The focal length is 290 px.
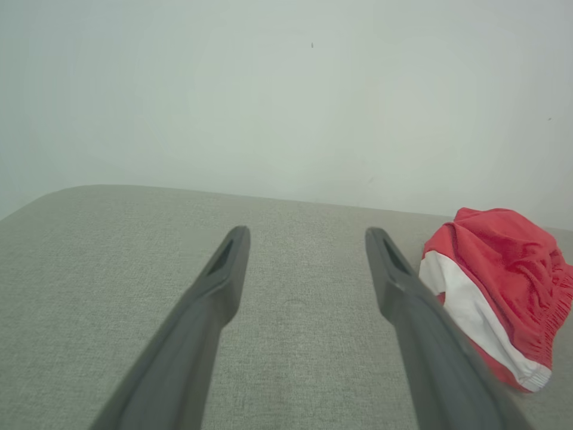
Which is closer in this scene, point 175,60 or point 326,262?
point 326,262

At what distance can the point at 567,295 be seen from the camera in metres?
0.236

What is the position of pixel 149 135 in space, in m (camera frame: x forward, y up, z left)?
(0.593, 0.163, 0.280)

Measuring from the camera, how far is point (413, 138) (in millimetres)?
622

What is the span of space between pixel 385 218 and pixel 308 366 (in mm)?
297

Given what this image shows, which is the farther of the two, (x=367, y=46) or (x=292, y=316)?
(x=367, y=46)

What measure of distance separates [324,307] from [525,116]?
679 mm

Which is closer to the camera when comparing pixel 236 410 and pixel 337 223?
pixel 236 410

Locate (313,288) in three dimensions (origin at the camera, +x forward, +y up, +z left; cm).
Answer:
(29.0, -7.3, -2.7)

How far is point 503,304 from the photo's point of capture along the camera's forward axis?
0.728 feet

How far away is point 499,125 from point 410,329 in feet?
2.433

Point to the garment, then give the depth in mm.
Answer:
(505,281), 242 mm

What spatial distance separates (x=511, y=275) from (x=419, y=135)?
1.469ft

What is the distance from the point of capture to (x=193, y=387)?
0.062 metres

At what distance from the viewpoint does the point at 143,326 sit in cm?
23.8

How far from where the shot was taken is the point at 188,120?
58.4 centimetres

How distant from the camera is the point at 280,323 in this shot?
0.251m

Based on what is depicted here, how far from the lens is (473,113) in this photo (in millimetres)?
602
